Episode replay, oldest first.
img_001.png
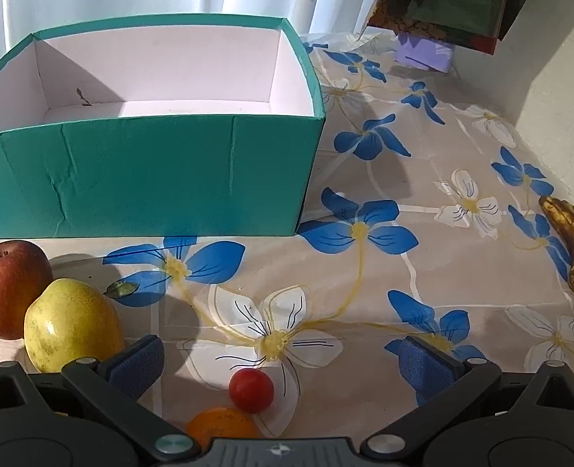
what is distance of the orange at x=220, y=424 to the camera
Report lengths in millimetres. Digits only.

161

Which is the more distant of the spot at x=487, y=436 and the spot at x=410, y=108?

spot at x=410, y=108

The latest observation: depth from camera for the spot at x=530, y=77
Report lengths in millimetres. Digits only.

435

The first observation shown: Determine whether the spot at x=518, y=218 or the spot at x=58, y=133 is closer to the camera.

spot at x=58, y=133

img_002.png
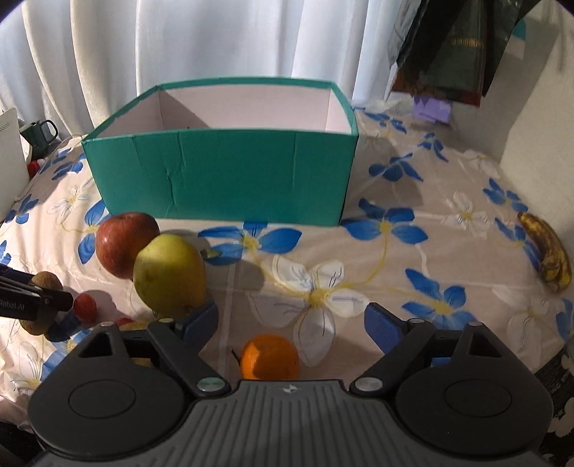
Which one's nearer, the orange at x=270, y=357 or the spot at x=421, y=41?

orange at x=270, y=357

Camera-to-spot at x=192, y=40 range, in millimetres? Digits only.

399

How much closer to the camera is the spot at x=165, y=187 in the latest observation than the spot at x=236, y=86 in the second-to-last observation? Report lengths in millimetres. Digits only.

137

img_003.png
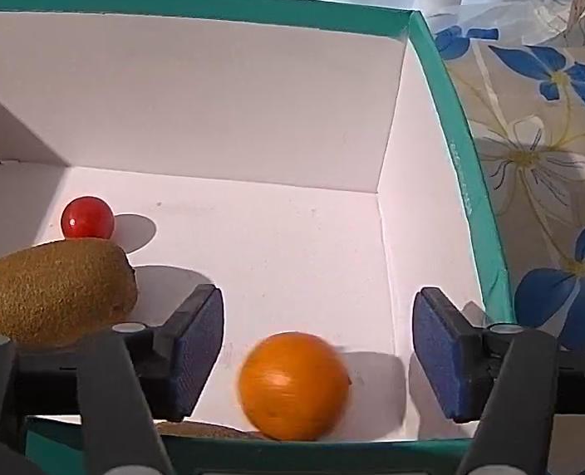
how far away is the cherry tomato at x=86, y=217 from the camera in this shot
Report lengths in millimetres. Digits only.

279

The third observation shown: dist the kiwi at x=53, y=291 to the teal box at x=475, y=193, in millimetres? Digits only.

159

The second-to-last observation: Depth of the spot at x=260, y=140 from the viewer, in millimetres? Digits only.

214

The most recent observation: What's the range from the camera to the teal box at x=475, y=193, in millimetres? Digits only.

178

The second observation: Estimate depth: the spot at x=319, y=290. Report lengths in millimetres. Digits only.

233

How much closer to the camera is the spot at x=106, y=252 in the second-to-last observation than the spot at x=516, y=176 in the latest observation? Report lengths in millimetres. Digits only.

165

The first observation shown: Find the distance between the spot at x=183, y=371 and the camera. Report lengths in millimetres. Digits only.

205

